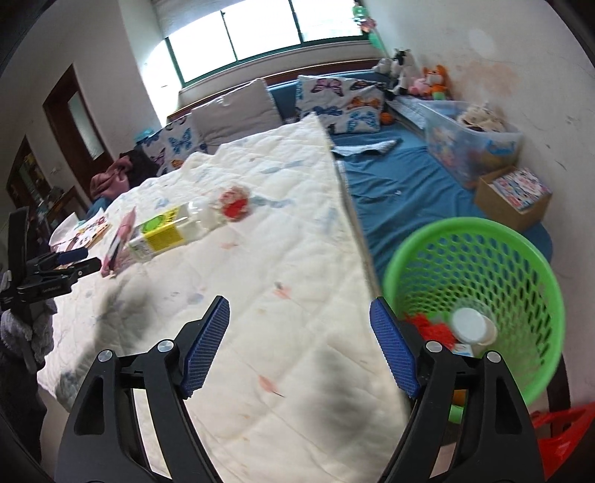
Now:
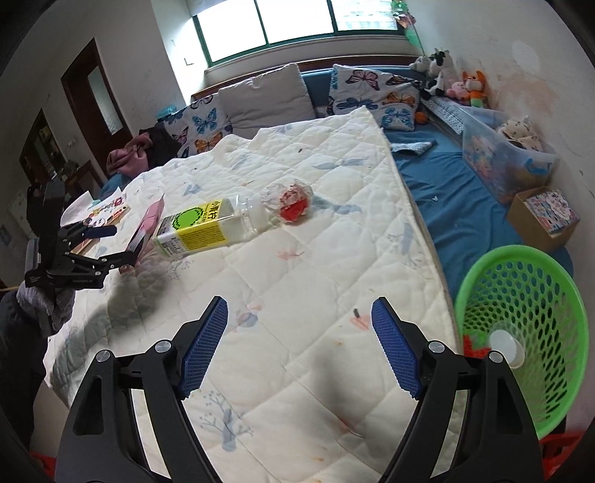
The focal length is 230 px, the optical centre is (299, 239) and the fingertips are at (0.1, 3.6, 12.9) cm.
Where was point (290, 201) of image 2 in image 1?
[230, 200]
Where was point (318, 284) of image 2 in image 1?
[251, 265]
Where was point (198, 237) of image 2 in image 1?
[161, 239]
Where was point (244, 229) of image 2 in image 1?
[198, 229]
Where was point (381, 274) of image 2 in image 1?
[302, 251]
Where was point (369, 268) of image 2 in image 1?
[293, 248]
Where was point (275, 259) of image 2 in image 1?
[219, 249]
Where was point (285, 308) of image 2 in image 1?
[224, 287]
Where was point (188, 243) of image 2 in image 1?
[154, 245]
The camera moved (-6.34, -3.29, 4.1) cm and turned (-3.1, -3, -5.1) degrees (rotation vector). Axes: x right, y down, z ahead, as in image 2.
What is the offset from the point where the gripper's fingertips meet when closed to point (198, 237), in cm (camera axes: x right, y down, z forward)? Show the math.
Same point in image 1: (161, 239)
Lens distortion: too large to triangulate
Estimated depth ≈ 27.0 cm
Right of the camera ≈ -12.8 cm
Down from the camera ≈ -0.2 cm
From the fingertips = (right, down, depth) - fingertips = (-12.8, -0.2, 27.0) - (0.1, 3.6, 12.9) = (-12.9, -3.8, 14.1) cm
Between the fingers? no
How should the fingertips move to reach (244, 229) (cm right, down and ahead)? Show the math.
Same point in image 1: (198, 229)
Lens distortion: too large to triangulate
Estimated depth ≈ 28.1 cm
Right of the camera = (x - centre x) * depth / focal length = (244 - 299) * 28.1 / 230 = -6.7 cm
Down from the camera = (y - centre y) * depth / focal length = (229 - 239) * 28.1 / 230 = -1.2 cm
From the fingertips = (right, down, depth) - fingertips = (-6.7, -1.2, 28.1) - (0.1, 3.6, 12.9) = (-6.8, -4.8, 15.2) cm
Between the fingers? no
